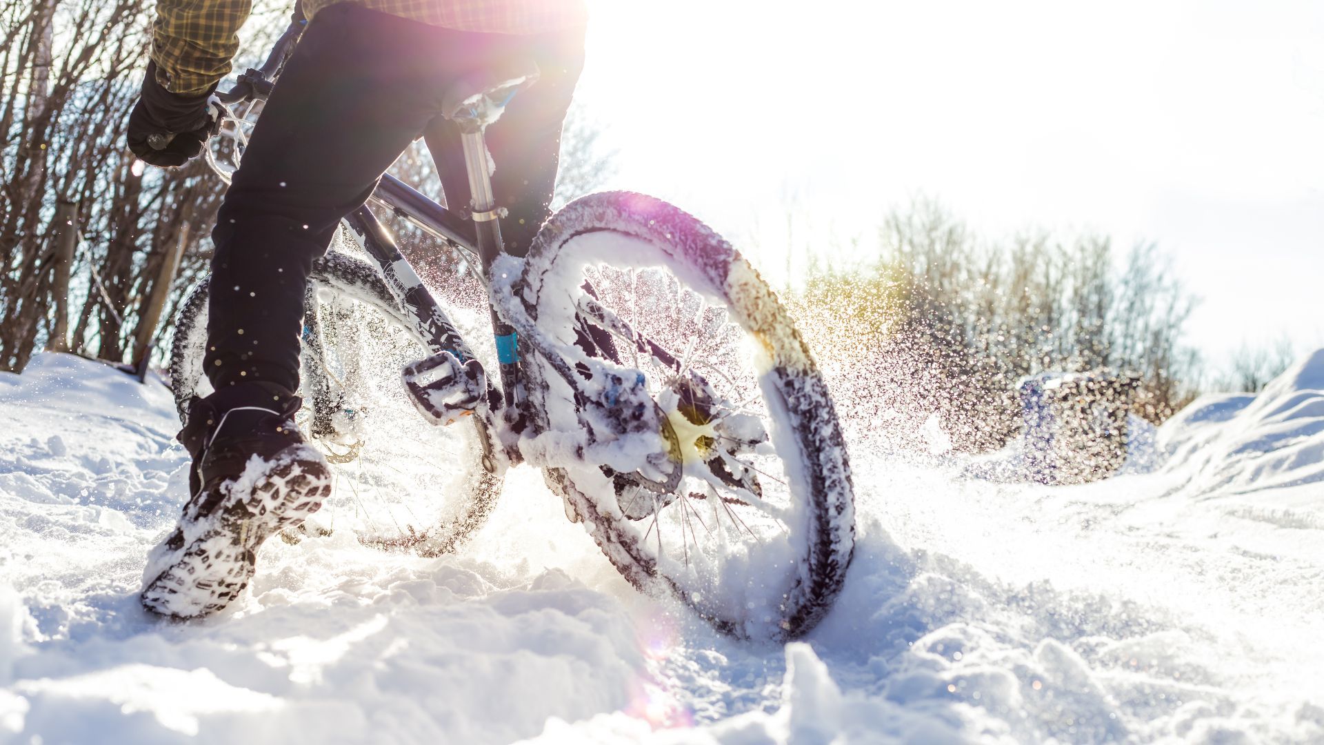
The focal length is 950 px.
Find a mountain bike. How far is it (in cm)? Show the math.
Position in the image: (568, 388)
Edge pixels: (208, 159), (849, 525)
Size in pixels = √((849 − 208)² + (525 − 159)²) = 738 px
Physical size ≈ 108.3 cm
Depth = focal length × physical size / size in pixels = 950 × 108.3 / 738 = 139.4 cm
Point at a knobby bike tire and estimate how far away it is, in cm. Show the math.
Position in the image: (783, 375)
Edge pixels: (604, 196), (818, 618)
Size in pixels = √((818 − 604)² + (618 − 196)²) = 473 px
Physical size ≈ 58.8 cm
Depth = focal length × physical size / size in pixels = 950 × 58.8 / 473 = 118.1 cm
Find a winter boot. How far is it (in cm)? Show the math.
Position in the image: (232, 503)
Edge pixels: (174, 617), (290, 394)
Size in pixels = √((290 − 174)² + (617 − 394)²) = 251 px
Physical size ≈ 29.3 cm
Depth = focal length × physical size / size in pixels = 950 × 29.3 / 251 = 110.9 cm
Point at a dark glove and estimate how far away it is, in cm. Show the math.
Position in the image: (168, 123)
Edge pixels: (151, 63), (179, 165)
Size in pixels = √((179 − 151)² + (165 − 63)²) = 106 px
Physical size ≈ 15.4 cm
Depth = focal length × physical size / size in pixels = 950 × 15.4 / 106 = 138.0 cm
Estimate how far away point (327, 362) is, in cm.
174.0
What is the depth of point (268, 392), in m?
1.14
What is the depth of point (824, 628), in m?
1.24
